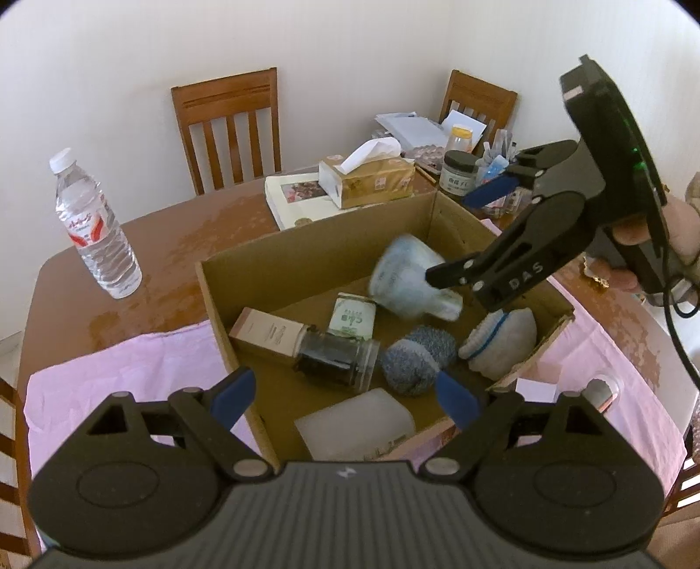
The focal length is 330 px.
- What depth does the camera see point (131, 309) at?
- about 14.6in
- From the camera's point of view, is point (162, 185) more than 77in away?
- no
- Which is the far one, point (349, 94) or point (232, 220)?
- point (349, 94)
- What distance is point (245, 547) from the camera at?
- about 1.5in
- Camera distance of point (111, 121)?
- about 31.5in
